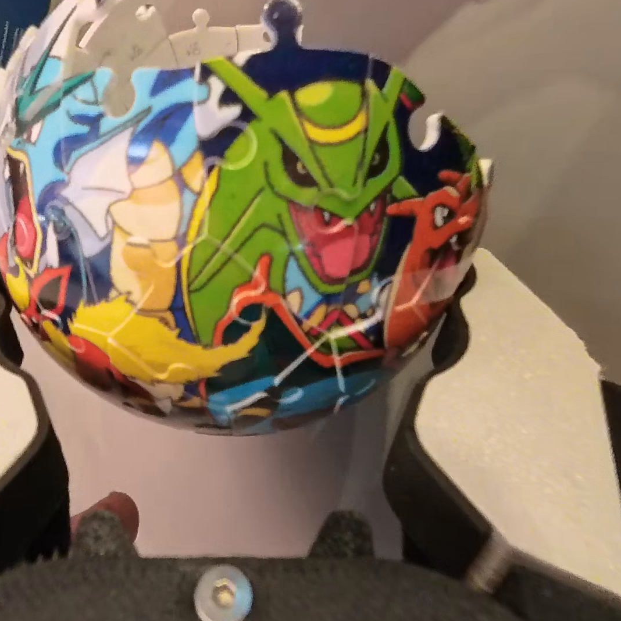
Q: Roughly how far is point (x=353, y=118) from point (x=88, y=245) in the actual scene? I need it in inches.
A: 1.7 in
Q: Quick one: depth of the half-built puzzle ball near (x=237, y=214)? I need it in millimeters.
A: 64 mm
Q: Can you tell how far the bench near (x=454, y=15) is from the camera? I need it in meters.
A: 0.190 m
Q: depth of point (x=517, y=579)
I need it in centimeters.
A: 6.3 cm
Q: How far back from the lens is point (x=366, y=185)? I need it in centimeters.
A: 6.8 cm
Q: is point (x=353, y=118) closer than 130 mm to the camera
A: yes
